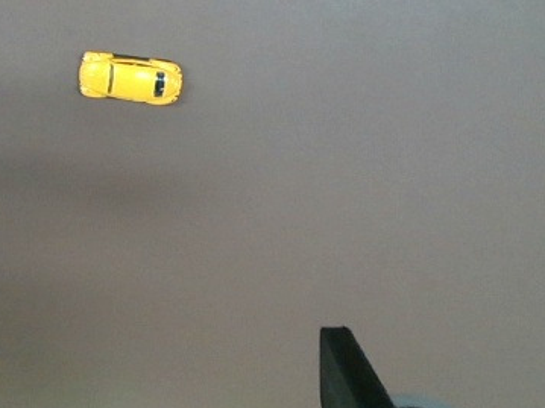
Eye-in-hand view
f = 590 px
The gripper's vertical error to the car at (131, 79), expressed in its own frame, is 55 millimeters up.
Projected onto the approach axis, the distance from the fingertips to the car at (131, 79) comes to 423 millimeters.
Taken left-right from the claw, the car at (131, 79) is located 40 millimeters to the left.
